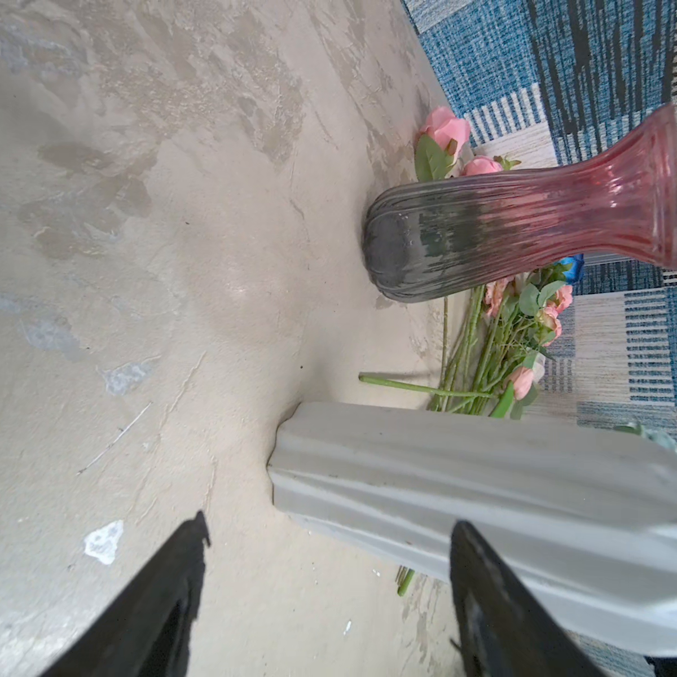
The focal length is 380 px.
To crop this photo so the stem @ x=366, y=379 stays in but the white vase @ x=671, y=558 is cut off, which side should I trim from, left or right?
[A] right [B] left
A

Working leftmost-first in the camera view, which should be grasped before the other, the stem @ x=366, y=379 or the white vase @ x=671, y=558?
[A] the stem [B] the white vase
A

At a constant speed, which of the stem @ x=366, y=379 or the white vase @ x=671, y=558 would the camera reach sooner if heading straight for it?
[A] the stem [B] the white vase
B

